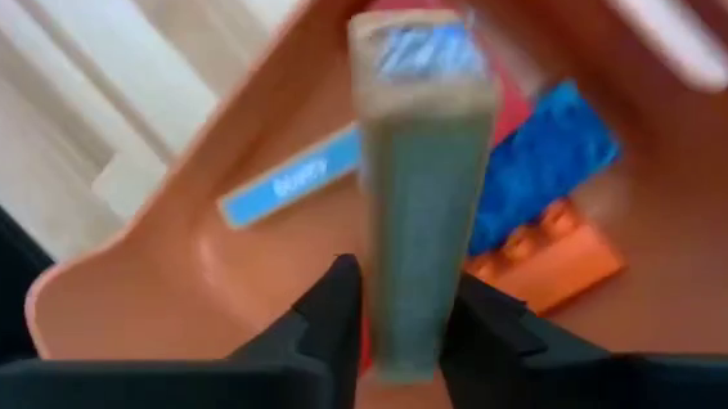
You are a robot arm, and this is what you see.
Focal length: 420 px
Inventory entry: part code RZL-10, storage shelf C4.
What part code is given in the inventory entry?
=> RZL-10
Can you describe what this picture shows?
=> A dark gripper holds a blurry long block above an orange-brown tray containing a blue block, an orange studded brick and a light blue labelled strip.
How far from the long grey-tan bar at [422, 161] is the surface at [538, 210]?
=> The vector from the surface at [538, 210] to the long grey-tan bar at [422, 161] has a length of 0.111 m.
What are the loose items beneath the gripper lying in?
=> An orange-brown tray or bin
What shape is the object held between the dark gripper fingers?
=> It is a long rectangular block with a squared-off end.
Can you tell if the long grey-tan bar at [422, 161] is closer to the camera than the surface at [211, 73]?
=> yep
